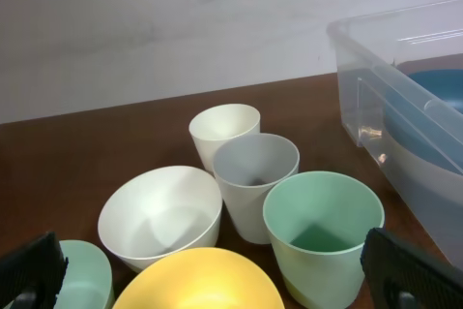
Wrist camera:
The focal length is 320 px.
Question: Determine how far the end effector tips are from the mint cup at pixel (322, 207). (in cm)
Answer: 18.3

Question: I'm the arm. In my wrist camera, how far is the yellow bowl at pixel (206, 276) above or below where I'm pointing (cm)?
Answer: down 13.4

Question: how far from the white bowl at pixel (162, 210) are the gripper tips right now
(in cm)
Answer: 27.3

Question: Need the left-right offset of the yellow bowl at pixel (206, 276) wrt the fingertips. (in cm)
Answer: left 0.8

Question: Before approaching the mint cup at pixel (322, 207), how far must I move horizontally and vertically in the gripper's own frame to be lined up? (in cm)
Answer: right 8.6, then down 9.2

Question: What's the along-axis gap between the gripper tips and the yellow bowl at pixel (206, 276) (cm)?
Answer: 10.0

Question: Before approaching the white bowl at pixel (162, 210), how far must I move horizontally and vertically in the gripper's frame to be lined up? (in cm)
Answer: left 6.1, then down 16.1

